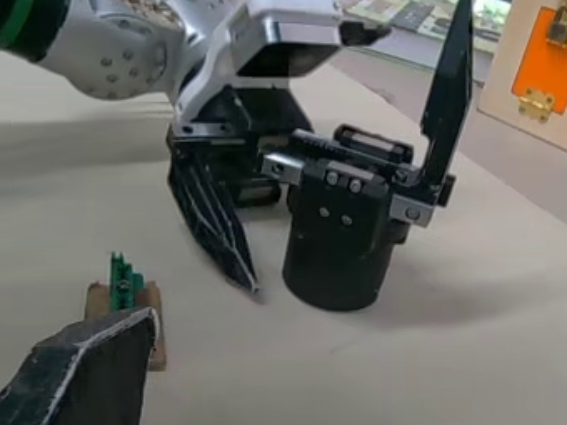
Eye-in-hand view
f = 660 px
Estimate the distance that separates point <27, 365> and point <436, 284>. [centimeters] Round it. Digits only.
26
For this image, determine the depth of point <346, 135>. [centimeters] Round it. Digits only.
27
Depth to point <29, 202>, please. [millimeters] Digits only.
322
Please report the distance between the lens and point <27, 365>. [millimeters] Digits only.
75
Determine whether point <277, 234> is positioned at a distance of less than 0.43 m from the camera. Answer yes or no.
Yes.
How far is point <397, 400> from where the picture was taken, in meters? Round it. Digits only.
0.24
